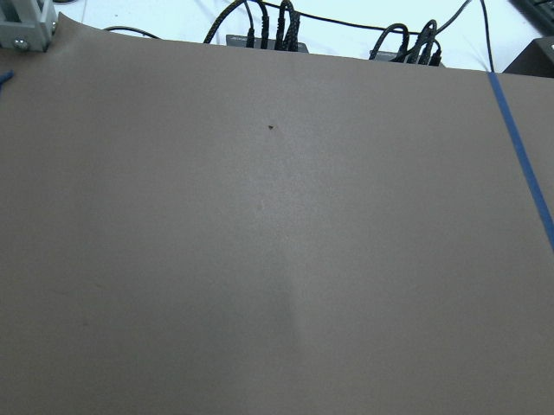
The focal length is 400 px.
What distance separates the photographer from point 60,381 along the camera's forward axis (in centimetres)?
20.1

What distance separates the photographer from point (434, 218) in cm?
29.4

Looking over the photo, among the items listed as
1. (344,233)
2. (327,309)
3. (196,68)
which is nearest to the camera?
(327,309)

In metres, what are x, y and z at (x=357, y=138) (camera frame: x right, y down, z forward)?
(0.062, -0.053, 0.313)

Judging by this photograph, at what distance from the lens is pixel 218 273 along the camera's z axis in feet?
0.797

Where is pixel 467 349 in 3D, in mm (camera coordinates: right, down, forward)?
(121, 92, 255)

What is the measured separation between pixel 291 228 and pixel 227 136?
8.3cm

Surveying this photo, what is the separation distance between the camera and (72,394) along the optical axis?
20.0 centimetres

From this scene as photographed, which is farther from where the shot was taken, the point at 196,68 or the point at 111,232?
the point at 196,68

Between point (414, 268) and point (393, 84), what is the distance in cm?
16.7

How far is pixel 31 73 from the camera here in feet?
0.909

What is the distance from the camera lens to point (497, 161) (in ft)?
1.094

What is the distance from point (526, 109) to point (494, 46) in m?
0.243

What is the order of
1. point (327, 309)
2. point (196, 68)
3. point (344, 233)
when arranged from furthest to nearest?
point (196, 68), point (344, 233), point (327, 309)

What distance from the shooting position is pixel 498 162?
33.3cm

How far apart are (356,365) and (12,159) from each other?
0.244 metres

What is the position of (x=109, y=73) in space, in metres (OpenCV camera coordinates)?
(-0.123, -0.097, 0.292)

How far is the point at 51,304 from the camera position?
21.6 centimetres

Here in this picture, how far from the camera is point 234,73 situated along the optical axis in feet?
1.040

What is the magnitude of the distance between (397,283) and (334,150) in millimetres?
108

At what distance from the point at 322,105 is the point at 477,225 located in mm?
149

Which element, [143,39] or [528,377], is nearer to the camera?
[528,377]

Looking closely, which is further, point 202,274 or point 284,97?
point 284,97
